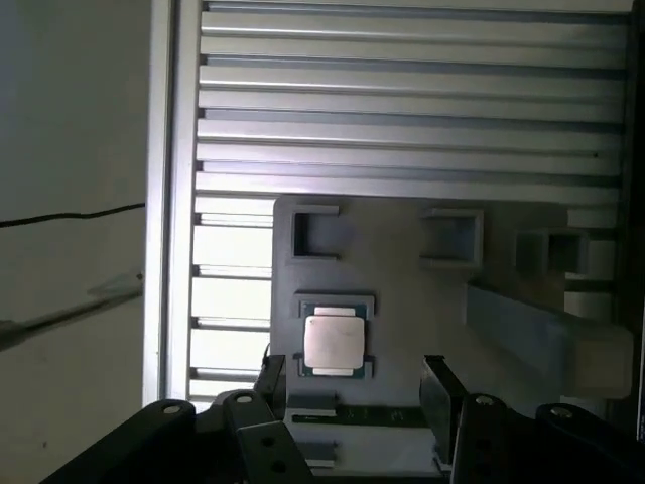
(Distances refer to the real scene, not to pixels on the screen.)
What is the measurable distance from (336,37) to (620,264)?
0.890 feet

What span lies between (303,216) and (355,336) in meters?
0.093

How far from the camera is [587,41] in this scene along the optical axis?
0.291m

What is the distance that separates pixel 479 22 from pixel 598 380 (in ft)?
0.849

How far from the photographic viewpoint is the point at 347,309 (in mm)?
283

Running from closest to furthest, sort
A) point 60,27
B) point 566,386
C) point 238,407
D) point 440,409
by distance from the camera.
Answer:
point 238,407 < point 440,409 < point 566,386 < point 60,27

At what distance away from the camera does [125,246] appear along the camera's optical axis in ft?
3.759

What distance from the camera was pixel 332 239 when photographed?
0.294 meters

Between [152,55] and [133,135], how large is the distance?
957mm

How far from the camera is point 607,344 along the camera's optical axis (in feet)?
0.508

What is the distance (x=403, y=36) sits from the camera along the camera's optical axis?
0.295 m

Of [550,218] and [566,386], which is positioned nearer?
[566,386]

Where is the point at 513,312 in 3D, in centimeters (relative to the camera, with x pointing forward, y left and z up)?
(21.6, -10.4, -3.6)

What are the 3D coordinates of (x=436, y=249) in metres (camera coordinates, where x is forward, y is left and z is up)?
(0.294, -0.084, -0.002)

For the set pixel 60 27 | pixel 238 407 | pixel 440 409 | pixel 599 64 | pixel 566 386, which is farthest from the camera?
pixel 60 27

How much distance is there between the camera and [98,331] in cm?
115.6

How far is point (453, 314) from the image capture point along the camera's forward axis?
295 millimetres

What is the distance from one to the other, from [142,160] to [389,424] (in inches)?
43.21

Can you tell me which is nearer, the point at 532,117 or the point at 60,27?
the point at 532,117

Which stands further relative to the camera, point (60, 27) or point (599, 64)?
point (60, 27)

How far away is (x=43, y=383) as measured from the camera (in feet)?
3.828

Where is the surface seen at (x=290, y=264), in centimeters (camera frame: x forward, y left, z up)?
(29.4, 2.4, -1.3)

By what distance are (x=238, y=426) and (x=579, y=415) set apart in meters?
0.087
